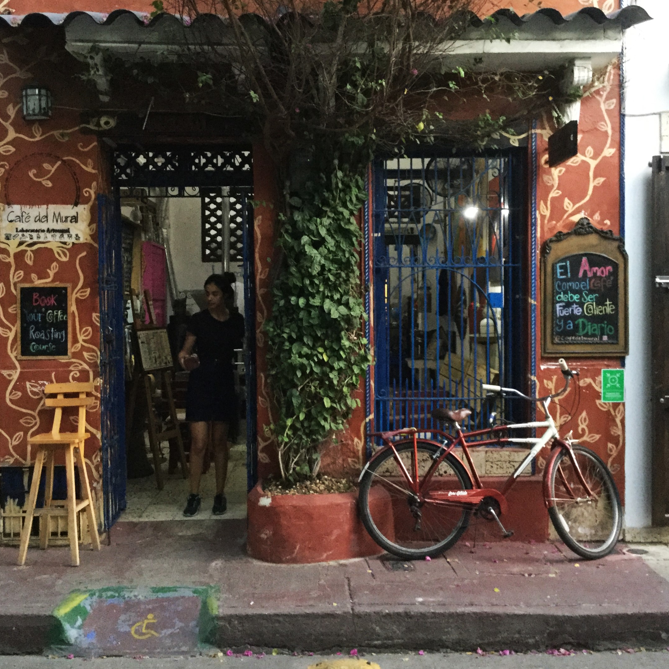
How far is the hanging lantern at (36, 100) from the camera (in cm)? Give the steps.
Endpoints: (36, 84), (36, 119)
True span: about 24.9 cm
Apparent span = 119 - 84 = 35 px
Focal length: about 740 px
Distance from the camera = focal length * true span / apparent span = 740 * 24.9 / 35 = 526.5 cm
